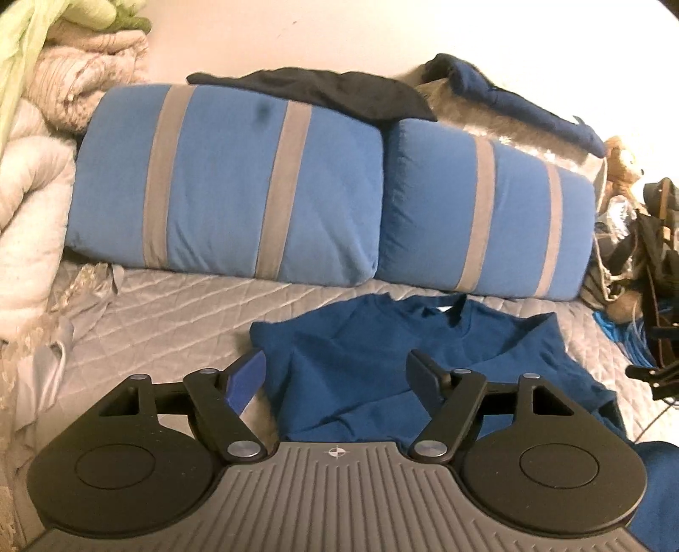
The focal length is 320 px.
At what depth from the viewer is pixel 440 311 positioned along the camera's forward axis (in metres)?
0.502

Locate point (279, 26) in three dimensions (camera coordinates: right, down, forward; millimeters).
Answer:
(-146, -659, 597)

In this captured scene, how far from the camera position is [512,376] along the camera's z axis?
39.0cm

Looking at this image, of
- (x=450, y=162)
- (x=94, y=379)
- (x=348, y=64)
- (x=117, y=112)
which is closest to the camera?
(x=94, y=379)

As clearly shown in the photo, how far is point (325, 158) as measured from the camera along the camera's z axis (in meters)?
0.485

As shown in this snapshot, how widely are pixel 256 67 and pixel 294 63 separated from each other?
99 mm

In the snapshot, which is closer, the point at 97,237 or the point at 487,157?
the point at 97,237

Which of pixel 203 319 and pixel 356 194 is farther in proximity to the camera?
pixel 356 194

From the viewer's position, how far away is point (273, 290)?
516 mm

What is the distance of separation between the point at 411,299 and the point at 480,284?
177 millimetres

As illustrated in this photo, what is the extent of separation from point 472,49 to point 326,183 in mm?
663

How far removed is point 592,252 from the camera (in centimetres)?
61.2

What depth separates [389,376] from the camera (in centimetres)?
35.2

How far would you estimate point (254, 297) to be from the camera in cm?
49.3

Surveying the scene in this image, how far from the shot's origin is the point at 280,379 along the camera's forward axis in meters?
0.322

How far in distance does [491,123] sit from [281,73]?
475mm

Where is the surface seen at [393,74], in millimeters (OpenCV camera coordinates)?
(150, -558, 694)
